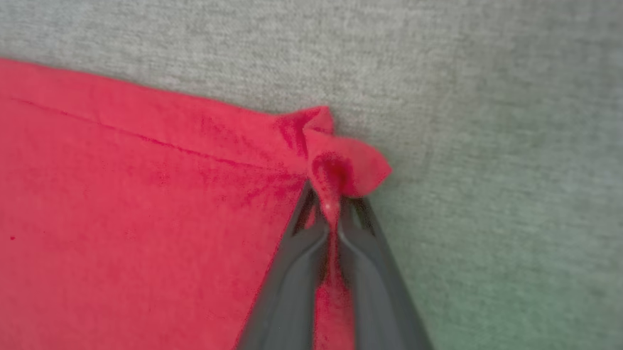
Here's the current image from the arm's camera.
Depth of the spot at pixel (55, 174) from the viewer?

Approximately 11.6 cm.

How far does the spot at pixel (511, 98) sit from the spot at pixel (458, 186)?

Approximately 2.5 cm.

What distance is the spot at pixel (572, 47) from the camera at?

Approximately 7.8 cm.

